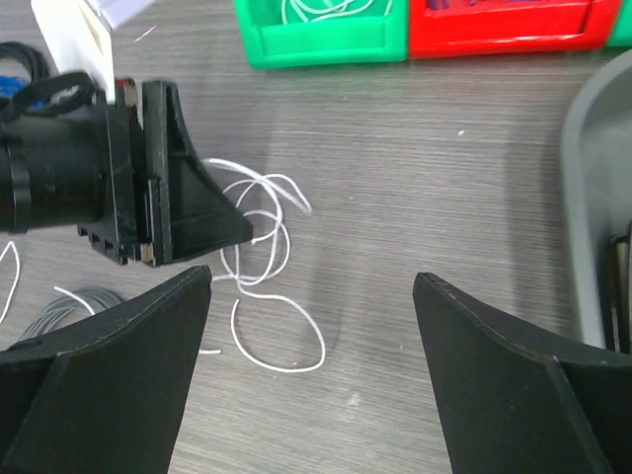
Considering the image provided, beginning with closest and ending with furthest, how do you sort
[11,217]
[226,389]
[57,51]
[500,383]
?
[500,383] → [11,217] → [57,51] → [226,389]

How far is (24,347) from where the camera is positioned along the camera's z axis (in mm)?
75

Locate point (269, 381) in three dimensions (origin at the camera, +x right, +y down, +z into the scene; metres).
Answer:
(-0.035, 0.105, 0.278)

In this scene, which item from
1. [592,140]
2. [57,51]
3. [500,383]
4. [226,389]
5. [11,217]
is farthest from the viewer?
[226,389]

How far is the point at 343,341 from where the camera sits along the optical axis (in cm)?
27.0

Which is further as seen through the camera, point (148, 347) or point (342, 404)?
point (342, 404)

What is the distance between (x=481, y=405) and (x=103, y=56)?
20.5cm

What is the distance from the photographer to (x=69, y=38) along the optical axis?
0.193 metres

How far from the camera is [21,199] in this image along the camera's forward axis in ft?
0.553

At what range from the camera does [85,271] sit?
0.337 m

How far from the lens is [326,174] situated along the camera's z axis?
296 mm

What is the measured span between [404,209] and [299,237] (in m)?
0.080

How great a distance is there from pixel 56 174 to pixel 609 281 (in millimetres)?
299

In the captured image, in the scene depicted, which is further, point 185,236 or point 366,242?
point 366,242

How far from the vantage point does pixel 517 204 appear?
10.13 inches

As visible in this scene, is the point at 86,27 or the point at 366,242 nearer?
the point at 86,27

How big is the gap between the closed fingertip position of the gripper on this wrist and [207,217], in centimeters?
12.2

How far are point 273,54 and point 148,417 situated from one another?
263 millimetres

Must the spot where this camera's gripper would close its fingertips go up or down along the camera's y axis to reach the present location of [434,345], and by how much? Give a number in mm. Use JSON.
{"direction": "down", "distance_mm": 18}

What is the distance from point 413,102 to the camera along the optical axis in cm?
28.9

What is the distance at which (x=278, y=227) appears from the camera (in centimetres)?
29.8

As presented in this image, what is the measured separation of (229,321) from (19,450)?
236mm

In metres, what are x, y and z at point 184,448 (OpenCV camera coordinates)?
(-0.099, 0.158, 0.285)

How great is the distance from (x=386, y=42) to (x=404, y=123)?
5.7cm

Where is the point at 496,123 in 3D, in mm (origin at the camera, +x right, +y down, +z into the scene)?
(126, -79, 271)

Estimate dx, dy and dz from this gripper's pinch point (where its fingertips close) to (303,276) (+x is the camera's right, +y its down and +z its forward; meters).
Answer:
(-0.007, 0.011, 0.137)

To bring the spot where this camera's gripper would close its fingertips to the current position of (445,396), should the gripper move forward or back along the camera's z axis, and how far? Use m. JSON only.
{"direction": "back", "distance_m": 0.034}
